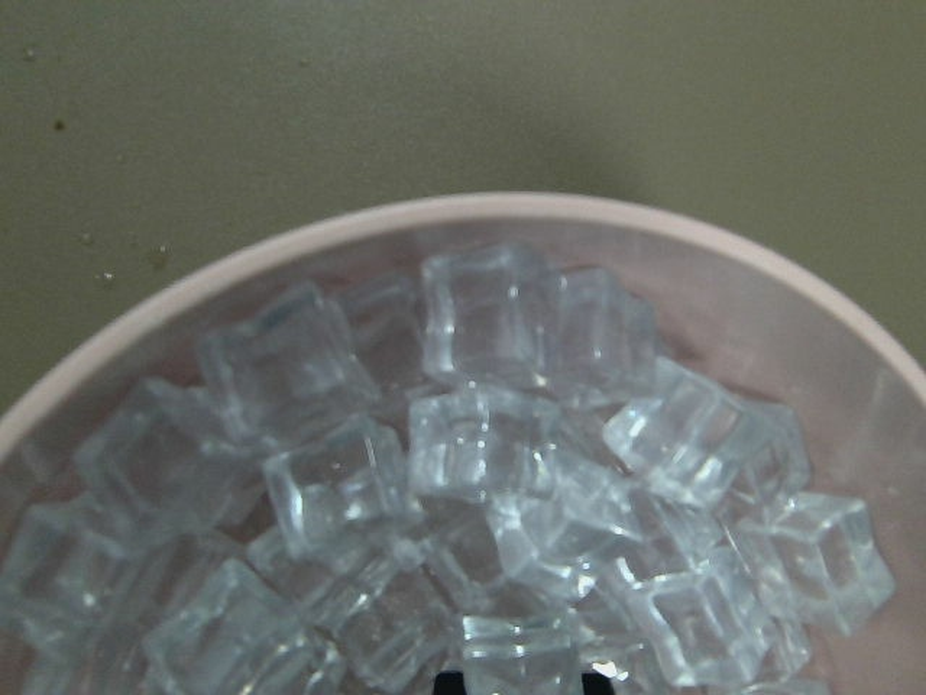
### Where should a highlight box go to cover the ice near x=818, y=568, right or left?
right

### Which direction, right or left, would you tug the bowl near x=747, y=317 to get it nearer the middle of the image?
left

